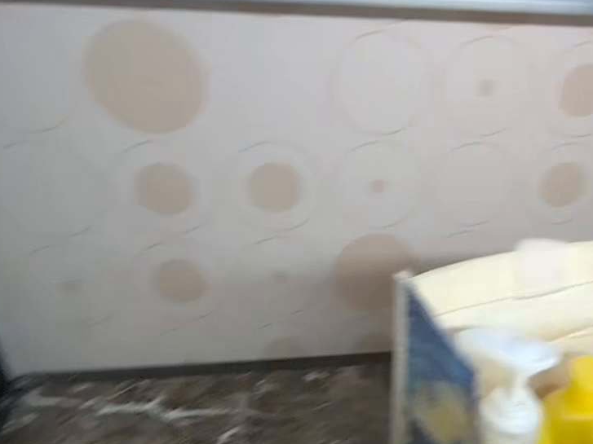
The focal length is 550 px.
**Question:** How far is the spot at pixel x=240, y=185 located from the spot at pixel x=68, y=133? Measure in centimetres. Round it. Don't use digits.
**Answer:** Sixteen centimetres.

**Question:** What is the depth value of the spot at pixel x=357, y=119? Measure in centimetres. Round it. Don't use digits.
**Answer:** Fifty-seven centimetres.

**Question:** Find out if the spot at pixel x=68, y=133 is farther than 100 centimetres from the camera
(yes/no)
**Answer:** No.

**Question:** Please report the distance between the lens and the spot at pixel x=577, y=167. Measure in centimetres. Round it. Don't use digits.
**Answer:** Fifty-nine centimetres.

